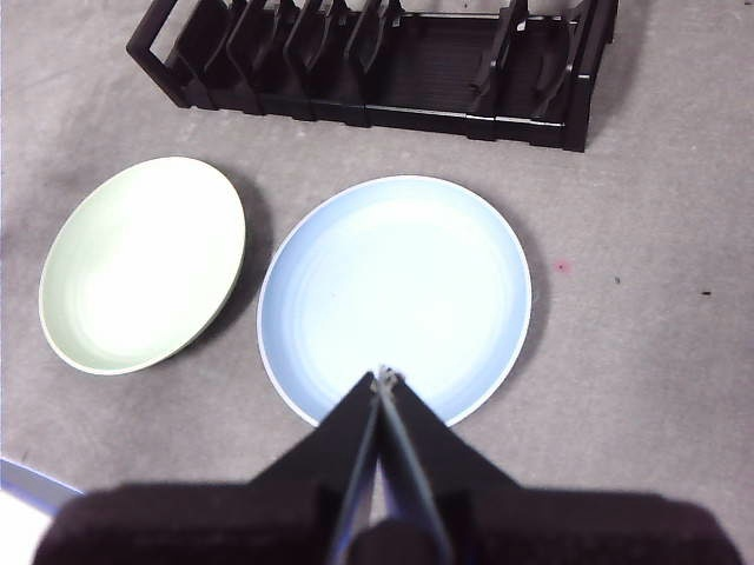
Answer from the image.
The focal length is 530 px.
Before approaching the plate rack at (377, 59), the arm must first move 0.7 centimeters to the left and 8.5 centimeters up.
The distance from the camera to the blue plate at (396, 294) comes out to 40.1 centimeters.
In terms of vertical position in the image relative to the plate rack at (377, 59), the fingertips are further down.
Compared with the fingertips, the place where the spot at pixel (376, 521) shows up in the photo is lower.
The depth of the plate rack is 47.8 centimeters.
